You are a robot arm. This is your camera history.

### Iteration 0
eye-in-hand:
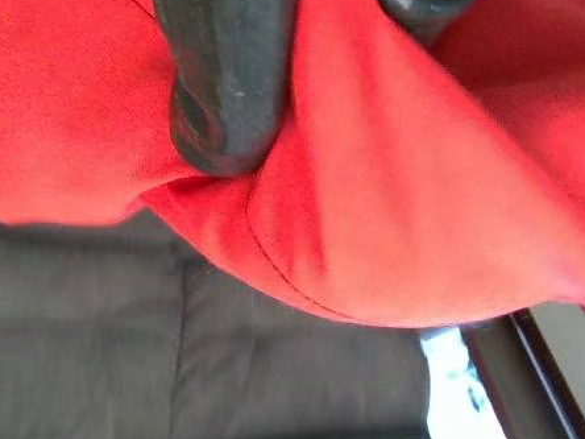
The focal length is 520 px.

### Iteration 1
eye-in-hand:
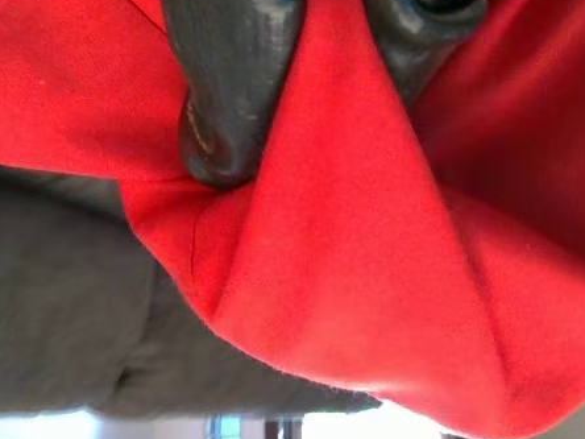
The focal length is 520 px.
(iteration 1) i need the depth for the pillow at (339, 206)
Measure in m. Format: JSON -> {"result_m": 0.060}
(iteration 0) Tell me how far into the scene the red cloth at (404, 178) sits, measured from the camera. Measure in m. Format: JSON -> {"result_m": 0.065}
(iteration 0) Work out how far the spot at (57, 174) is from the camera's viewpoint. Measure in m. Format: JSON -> {"result_m": 0.099}
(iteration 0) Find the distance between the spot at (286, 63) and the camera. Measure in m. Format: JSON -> {"result_m": 0.061}
